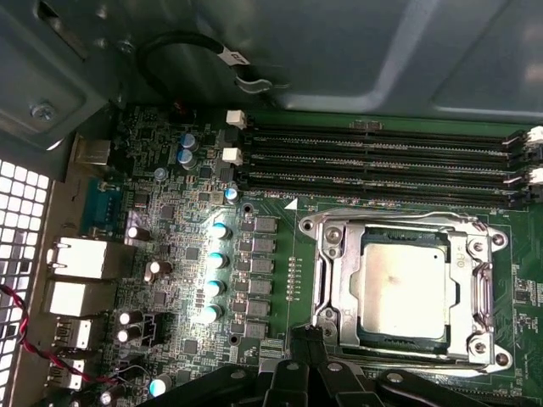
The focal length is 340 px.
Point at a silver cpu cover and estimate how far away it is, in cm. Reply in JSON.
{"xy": [404, 290], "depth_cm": 15.7}
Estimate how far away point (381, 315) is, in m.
0.157
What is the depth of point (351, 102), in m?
0.179
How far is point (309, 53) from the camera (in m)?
0.144
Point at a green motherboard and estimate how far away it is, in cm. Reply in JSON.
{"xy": [195, 349], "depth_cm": 16.7}
